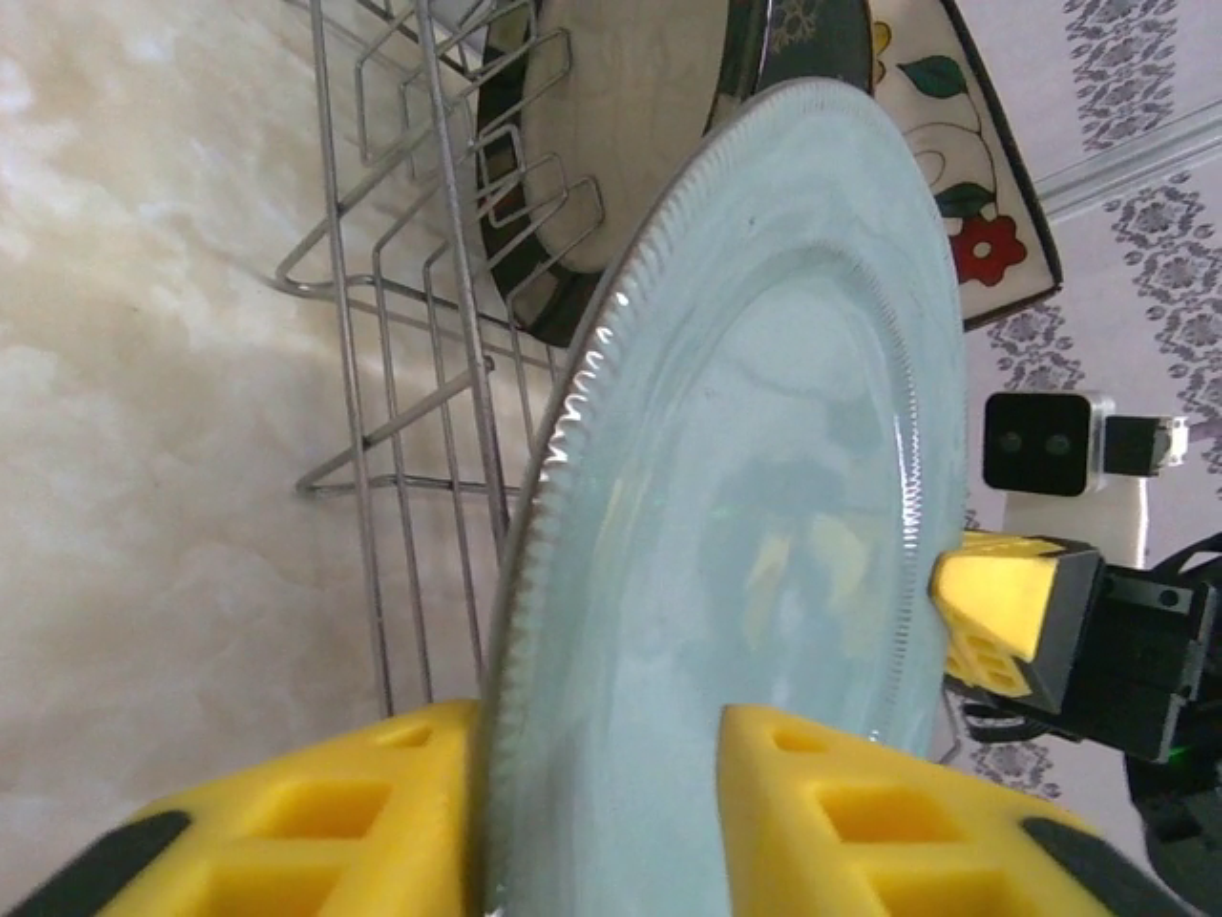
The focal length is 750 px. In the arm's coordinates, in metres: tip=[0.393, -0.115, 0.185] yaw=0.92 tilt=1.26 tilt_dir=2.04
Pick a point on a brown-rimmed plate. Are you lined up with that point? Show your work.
Brown-rimmed plate: pixel (611, 134)
Spot straight below the gripper: (36, 831)
Offset right in the picture: about 0.076 m
Offset up in the picture: about 0.269 m
Picture right, in the arm's axes = (cos(yaw), sin(yaw)) = (cos(0.92), sin(0.92)) = (0.606, 0.796)
Picture up, in the arm's axes = (-sin(yaw), cos(yaw)) = (-0.796, 0.606)
Move = offset right * picture right + offset up * picture up = 0.076 * (0.606, 0.796) + 0.269 * (-0.796, 0.606) = (-0.168, 0.224) m
Target = tip + move = (0.393, -0.115) + (-0.168, 0.224) = (0.225, 0.109) m
Distance to move = sqrt((-0.168)^2 + 0.224^2) = 0.280 m
Lined up (within 0.02 m)? 0.280 >= 0.02, so no
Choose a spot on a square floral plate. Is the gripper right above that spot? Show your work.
Square floral plate: pixel (974, 191)
Spot straight below the gripper: (36, 831)
Offset right in the picture: about 0.233 m
Offset up in the picture: about 0.307 m
Picture right, in the arm's axes = (cos(yaw), sin(yaw)) = (cos(0.92), sin(0.92)) = (0.606, 0.796)
Picture up, in the arm's axes = (-sin(yaw), cos(yaw)) = (-0.796, 0.606)
Move = offset right * picture right + offset up * picture up = 0.233 * (0.606, 0.796) + 0.307 * (-0.796, 0.606) = (-0.103, 0.372) m
Target = tip + move = (0.393, -0.115) + (-0.103, 0.372) = (0.290, 0.257) m
Distance to move = sqrt((-0.103)^2 + 0.372^2) = 0.386 m
Lined up (within 0.02 m)? 0.386 >= 0.02, so no
